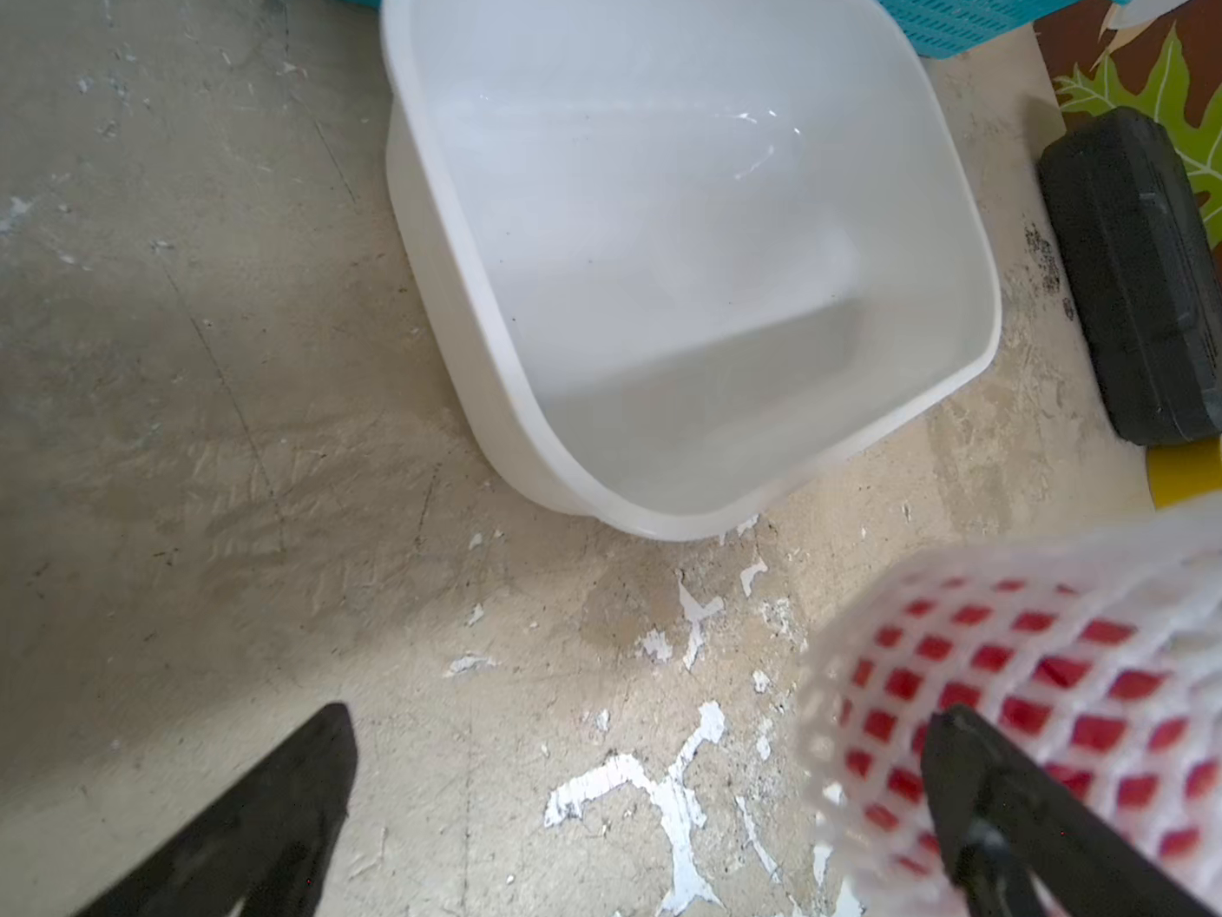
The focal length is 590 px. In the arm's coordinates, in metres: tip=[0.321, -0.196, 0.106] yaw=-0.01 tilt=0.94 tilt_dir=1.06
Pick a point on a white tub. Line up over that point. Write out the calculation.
White tub: at (692, 229)
Where the gripper would land: (470, 684)
Gap right in the picture ≈ 0.077 m
Gap up in the picture ≈ 0.165 m
Picture right, in the arm's axes = (cos(yaw), sin(yaw)) = (cos(-0.01), sin(-0.01)) = (1.000, -0.010)
Picture up, in the arm's axes = (-sin(yaw), cos(yaw)) = (0.010, 1.000)
Move = gap right × picture right + gap up × picture up = 0.077 × (1.000, -0.010) + 0.165 × (0.010, 1.000) = (0.079, 0.164) m
Goal = tip + move = (0.321, -0.196) + (0.079, 0.164) = (0.400, -0.032) m
Length of the move = √(0.079² + 0.164²) = 0.182 m
Lined up before moving (within 0.02 m)? 0.182 ≥ 0.02, so no
